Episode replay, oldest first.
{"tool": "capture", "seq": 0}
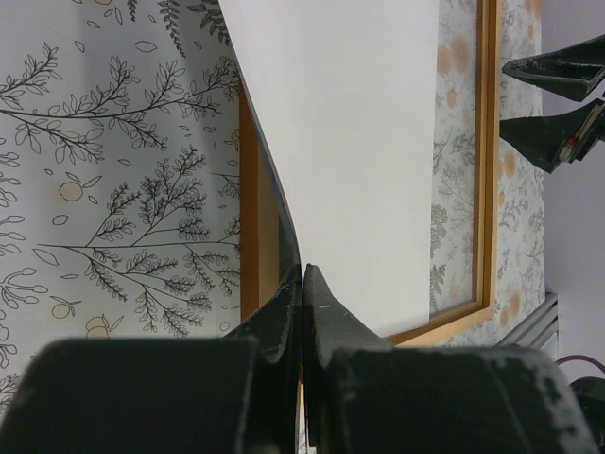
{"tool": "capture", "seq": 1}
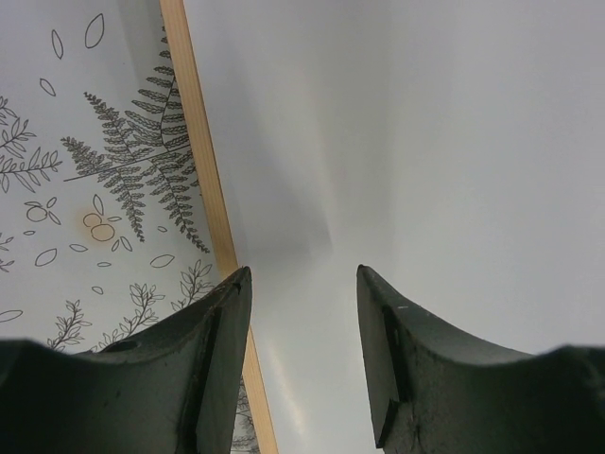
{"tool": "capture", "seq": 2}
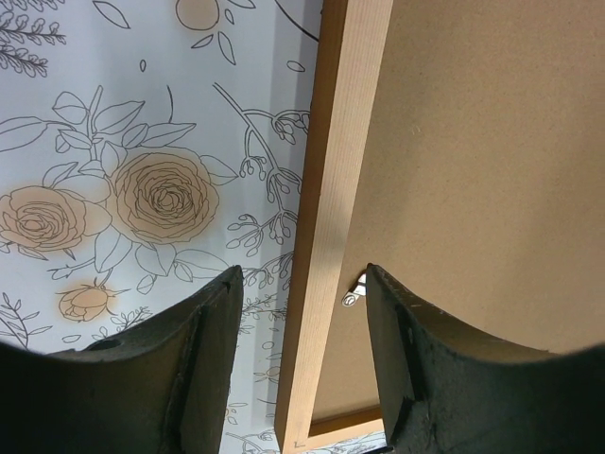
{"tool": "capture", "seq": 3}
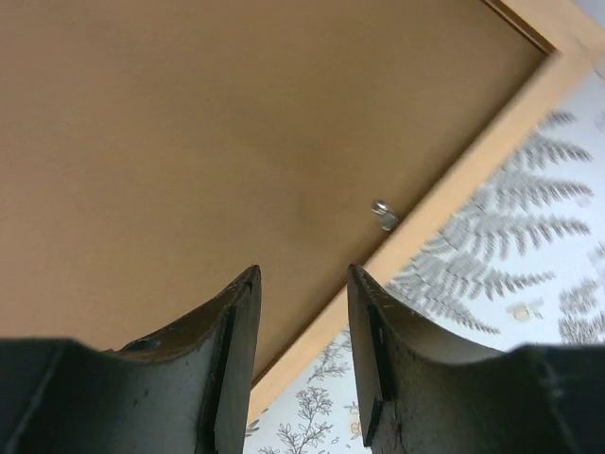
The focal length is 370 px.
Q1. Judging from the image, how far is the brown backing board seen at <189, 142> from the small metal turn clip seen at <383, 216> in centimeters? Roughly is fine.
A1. 11

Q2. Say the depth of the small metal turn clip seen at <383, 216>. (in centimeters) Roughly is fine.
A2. 20

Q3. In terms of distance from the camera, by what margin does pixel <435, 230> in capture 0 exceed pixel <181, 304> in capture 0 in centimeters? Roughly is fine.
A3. 17

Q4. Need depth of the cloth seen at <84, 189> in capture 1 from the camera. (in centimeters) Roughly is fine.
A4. 15

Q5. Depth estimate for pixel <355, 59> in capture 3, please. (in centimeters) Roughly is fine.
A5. 18

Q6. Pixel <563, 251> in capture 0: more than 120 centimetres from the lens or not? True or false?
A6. False

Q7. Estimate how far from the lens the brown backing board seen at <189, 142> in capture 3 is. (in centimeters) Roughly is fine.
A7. 20

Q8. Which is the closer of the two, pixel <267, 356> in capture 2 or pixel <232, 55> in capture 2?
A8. pixel <232, 55> in capture 2

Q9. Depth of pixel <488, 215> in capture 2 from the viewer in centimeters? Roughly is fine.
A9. 19

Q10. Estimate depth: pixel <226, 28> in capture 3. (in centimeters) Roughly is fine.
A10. 18

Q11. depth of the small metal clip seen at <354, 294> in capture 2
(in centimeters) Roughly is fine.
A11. 18

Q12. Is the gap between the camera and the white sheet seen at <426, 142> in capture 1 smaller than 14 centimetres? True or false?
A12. False

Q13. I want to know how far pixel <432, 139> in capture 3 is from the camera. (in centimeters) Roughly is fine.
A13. 19

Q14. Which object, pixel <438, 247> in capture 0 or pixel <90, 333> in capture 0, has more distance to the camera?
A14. pixel <438, 247> in capture 0

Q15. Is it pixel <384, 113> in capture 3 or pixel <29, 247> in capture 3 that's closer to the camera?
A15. pixel <384, 113> in capture 3

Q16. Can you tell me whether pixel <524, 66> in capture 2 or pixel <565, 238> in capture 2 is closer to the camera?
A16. pixel <524, 66> in capture 2

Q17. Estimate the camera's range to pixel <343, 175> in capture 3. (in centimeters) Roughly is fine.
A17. 20

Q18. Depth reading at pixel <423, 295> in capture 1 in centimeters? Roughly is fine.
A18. 20

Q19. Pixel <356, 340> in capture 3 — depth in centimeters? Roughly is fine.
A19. 12

